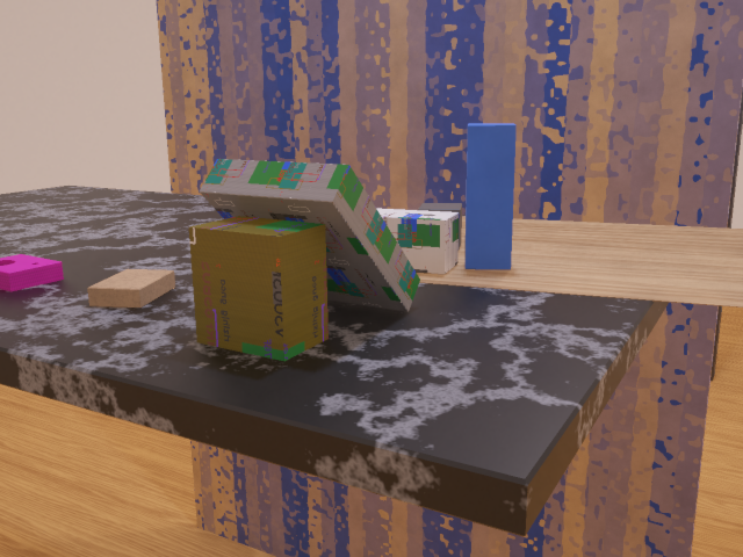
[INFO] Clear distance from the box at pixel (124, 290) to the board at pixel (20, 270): 3.0 inches
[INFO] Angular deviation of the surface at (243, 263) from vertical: 0 degrees
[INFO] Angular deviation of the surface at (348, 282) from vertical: 46 degrees
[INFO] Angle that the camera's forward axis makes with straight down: 76 degrees
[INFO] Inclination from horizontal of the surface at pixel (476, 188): 90 degrees
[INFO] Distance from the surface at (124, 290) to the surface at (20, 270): 5.3 inches
